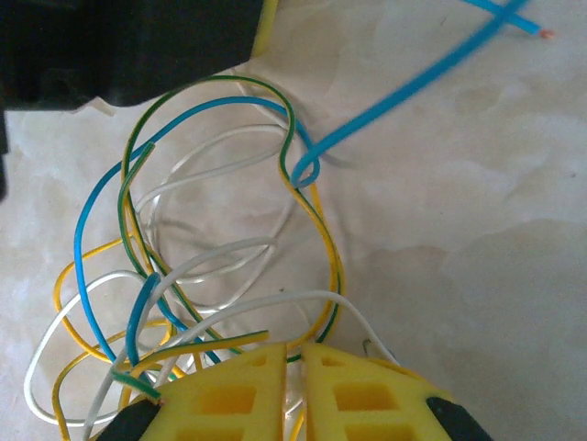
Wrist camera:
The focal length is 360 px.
point (475, 140) or point (92, 383) nearer to camera
Use a full sentence.
Answer:
Between point (475, 140) and point (92, 383), the lens is nearest to point (475, 140).
point (329, 325) or point (237, 147) nearer to camera
Use a full sentence.
Answer:
Between point (329, 325) and point (237, 147), the lens is nearest to point (329, 325).
Along the viewing direction, how far away is point (352, 236), in centimetres? Use a full sentence.
Answer:
Along the camera's viewing axis, point (352, 236) is 9.5cm out.
Work out how far point (462, 275) is from the camera's viewpoint. [centimetres] Use a full sentence.
Answer:
The distance from the camera to point (462, 275) comes out to 8.3cm.
